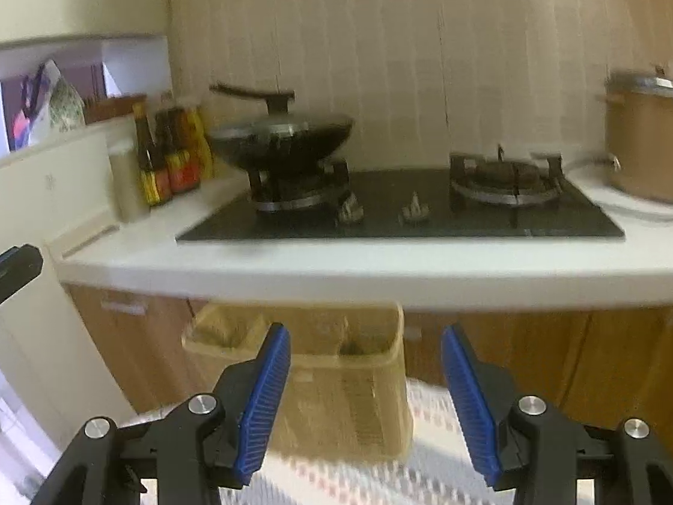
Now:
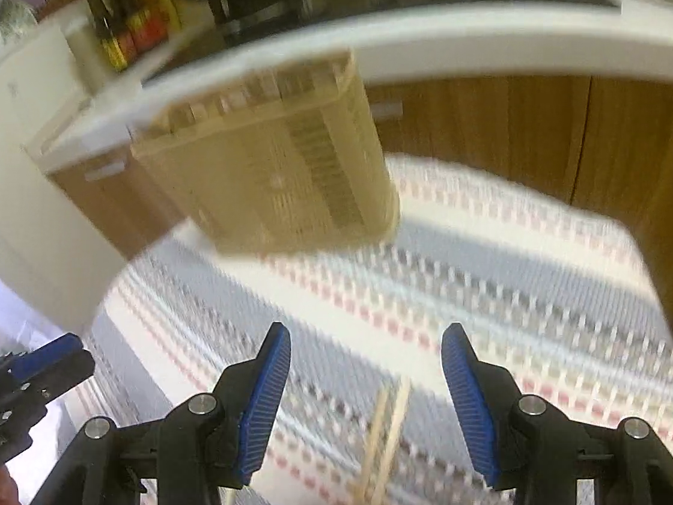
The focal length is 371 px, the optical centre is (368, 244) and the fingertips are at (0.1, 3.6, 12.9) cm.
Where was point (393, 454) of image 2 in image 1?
out of view
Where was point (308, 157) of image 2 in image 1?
[350, 398]
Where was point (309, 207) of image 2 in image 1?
[338, 430]
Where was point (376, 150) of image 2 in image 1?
[404, 391]
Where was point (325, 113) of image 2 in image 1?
[375, 373]
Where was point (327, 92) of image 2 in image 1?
[380, 358]
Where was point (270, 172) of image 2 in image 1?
[312, 399]
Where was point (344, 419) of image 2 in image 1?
out of view
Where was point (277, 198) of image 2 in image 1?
[313, 419]
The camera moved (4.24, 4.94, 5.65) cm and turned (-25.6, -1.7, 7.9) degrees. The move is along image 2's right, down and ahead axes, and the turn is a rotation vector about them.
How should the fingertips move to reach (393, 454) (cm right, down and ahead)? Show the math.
Match in image 1: out of view, so can't triangulate
Depth ≈ 20.4 cm
Right of the camera ≈ 1.6 cm
Down from the camera ≈ 13.0 cm
Offset = (right, down, depth) - fingertips = (1.6, 13.0, 20.4) - (0.1, 3.6, 12.9) = (1.5, 9.4, 7.5) cm
Between the fingers? no
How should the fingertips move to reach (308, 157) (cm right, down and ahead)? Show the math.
Match in image 1: (350, 398)
Lens distortion: too large to triangulate
Depth ≈ 23.8 cm
Right of the camera ≈ -3.9 cm
Down from the camera ≈ -5.8 cm
Offset = (right, down, depth) - fingertips = (-3.9, -5.8, 23.8) - (0.1, 3.6, 12.9) = (-4.0, -9.4, 10.9) cm
Between the fingers? no
